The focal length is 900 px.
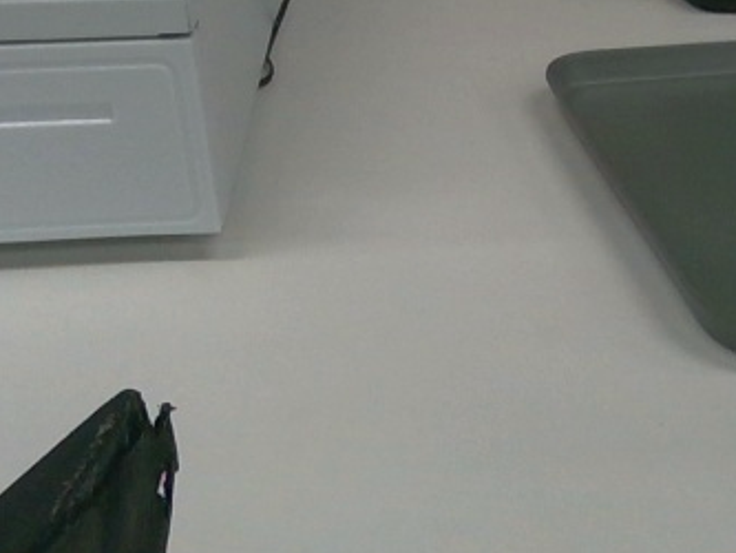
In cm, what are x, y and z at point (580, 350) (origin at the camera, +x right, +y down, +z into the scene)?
(7.4, 2.6, 31.2)

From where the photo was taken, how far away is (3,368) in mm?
320

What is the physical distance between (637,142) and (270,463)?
10.13 inches

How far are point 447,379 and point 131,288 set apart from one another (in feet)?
0.436

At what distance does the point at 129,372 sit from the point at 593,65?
310mm

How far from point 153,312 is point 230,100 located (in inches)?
4.14

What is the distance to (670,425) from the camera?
0.919 feet

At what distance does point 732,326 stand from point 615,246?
0.248 feet

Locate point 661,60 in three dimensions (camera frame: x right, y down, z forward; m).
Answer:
(0.167, -0.124, 0.491)

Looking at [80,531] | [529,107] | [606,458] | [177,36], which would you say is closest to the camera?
[80,531]

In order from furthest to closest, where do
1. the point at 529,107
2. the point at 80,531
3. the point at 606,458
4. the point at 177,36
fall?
the point at 529,107, the point at 177,36, the point at 606,458, the point at 80,531

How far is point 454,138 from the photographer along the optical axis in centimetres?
45.7

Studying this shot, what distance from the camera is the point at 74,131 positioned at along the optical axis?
332mm

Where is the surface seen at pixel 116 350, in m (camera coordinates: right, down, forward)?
(-0.089, 0.026, 0.325)

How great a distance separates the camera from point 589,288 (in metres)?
0.342

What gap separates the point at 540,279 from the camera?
0.348 metres

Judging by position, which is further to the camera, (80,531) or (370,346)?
(370,346)

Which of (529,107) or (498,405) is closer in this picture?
(498,405)

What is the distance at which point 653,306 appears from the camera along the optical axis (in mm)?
330

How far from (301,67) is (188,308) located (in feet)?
0.814

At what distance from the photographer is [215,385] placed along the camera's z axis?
1.007ft

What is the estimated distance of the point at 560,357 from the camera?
30.9cm

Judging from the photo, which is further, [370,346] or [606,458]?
[370,346]
